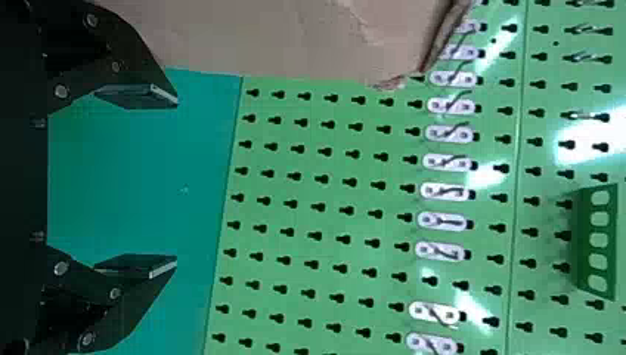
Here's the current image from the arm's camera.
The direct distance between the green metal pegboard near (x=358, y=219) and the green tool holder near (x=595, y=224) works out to 37.1 centimetres.
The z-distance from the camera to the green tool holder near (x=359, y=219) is 57.5 centimetres.
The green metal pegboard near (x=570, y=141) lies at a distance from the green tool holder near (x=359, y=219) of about 39.0 centimetres.
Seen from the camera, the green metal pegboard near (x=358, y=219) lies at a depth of 57.5 centimetres.
